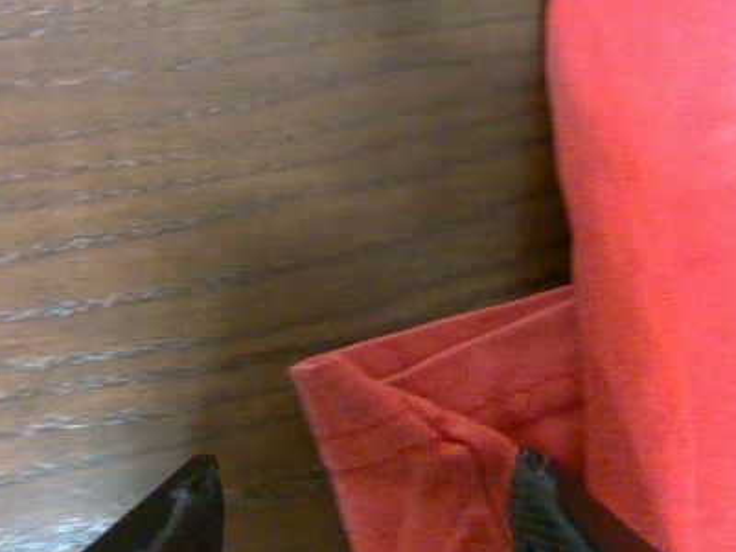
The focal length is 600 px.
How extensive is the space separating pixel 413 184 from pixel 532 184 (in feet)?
0.082

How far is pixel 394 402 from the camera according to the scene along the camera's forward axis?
4.32 inches

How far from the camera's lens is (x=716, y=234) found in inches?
4.70

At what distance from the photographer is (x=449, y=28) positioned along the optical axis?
0.415 ft

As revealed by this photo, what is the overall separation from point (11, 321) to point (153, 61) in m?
0.056

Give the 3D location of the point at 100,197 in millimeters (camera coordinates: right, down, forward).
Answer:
(-50, -15, 111)

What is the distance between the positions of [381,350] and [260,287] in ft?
0.084

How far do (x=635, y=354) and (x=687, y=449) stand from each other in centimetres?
2.0

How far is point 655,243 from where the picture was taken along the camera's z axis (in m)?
0.117

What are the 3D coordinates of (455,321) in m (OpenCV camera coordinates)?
(0.017, 0.009, 0.115)

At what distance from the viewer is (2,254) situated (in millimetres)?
107

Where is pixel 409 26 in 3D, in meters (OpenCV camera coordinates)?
(0.009, -0.052, 0.125)

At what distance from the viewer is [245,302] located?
0.366 ft

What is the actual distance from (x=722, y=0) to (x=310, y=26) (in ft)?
0.289

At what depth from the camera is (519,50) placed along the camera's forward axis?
0.419 ft

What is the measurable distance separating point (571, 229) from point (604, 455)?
45 millimetres

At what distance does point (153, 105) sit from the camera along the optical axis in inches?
4.53

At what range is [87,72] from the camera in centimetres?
11.4
